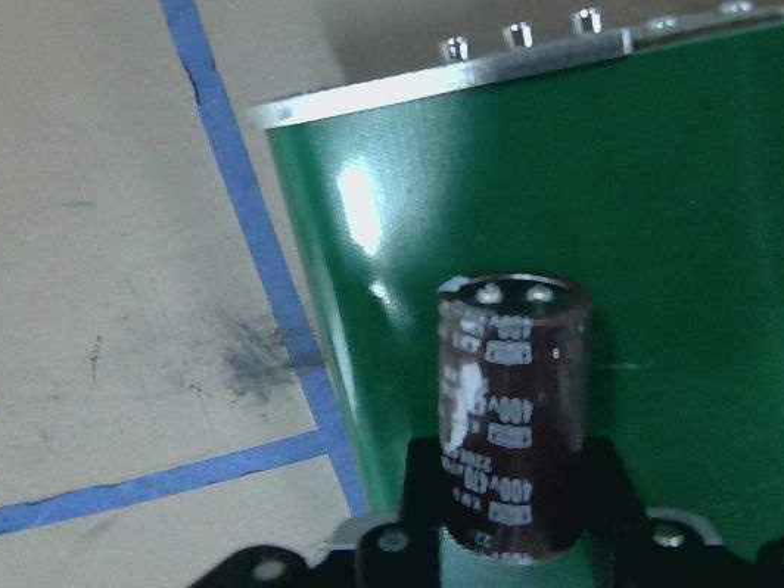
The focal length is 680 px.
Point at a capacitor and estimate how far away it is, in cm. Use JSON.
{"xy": [515, 329], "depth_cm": 12.6}
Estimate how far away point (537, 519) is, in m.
0.133
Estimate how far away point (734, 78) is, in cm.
14.1
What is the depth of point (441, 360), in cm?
13.8
